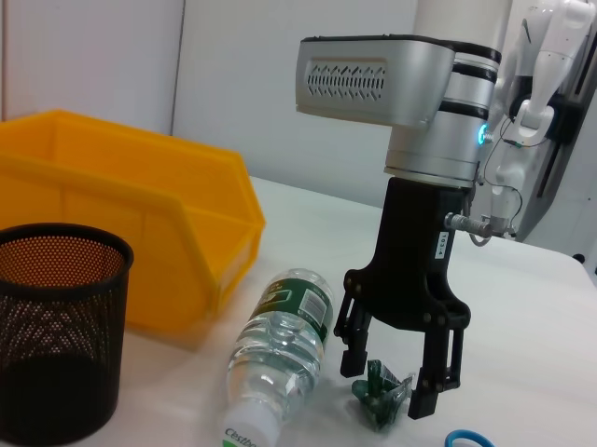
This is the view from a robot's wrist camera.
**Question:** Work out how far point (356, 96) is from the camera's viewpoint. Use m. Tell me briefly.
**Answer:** Seen from the camera, point (356, 96) lies at a depth of 0.316 m.

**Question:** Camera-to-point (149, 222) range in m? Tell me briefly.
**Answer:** In camera coordinates, point (149, 222) has a depth of 0.398 m.

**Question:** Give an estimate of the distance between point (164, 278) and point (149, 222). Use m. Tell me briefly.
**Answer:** Point (164, 278) and point (149, 222) are 0.045 m apart.

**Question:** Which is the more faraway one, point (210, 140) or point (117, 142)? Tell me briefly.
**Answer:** From the camera's viewpoint, the farther of point (210, 140) and point (117, 142) is point (210, 140).

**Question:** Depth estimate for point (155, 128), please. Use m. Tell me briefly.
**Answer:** Looking through the camera, point (155, 128) is about 0.826 m away.

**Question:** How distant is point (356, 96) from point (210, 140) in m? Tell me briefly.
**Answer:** The direct distance between point (210, 140) and point (356, 96) works out to 0.594 m.

